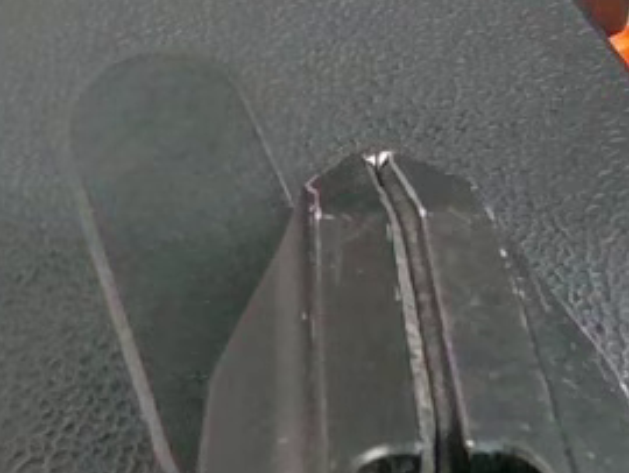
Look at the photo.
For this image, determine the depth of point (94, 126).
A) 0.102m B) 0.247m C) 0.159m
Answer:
A) 0.102m
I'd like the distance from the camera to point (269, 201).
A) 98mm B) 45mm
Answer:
A) 98mm
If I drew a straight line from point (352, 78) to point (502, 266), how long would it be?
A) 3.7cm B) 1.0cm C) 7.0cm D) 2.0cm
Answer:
A) 3.7cm
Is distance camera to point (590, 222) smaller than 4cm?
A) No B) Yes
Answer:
A) No
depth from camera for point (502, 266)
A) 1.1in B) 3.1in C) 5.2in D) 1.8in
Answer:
B) 3.1in
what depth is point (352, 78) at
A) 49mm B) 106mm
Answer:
B) 106mm
